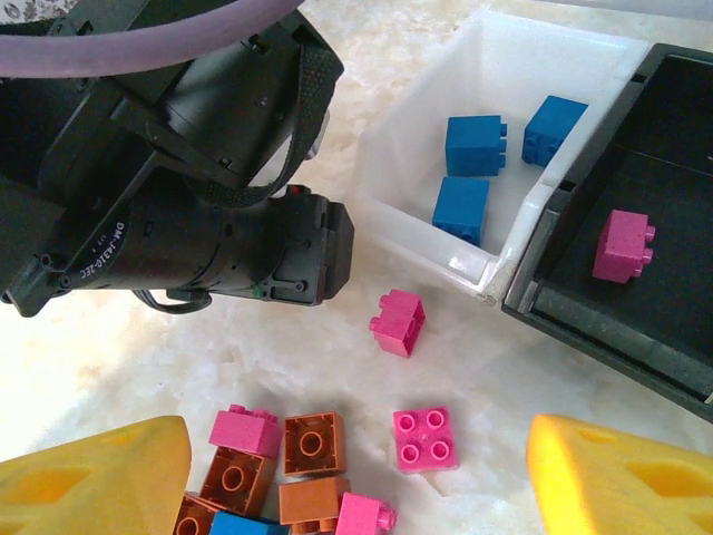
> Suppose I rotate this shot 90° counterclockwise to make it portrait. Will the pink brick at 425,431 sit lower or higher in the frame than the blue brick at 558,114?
lower
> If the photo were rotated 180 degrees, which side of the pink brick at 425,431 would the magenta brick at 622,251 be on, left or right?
left
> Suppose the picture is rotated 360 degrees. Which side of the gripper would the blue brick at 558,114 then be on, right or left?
right
